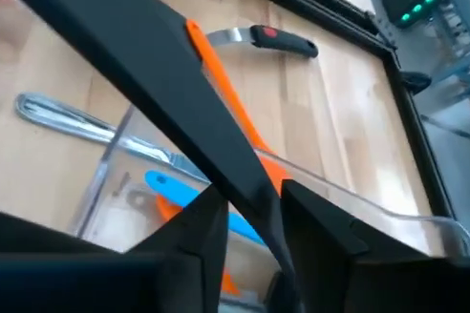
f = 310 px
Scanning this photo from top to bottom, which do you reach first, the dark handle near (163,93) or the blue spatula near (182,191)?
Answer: the dark handle
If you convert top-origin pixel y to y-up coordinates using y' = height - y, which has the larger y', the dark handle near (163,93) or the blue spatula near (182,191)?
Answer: the dark handle
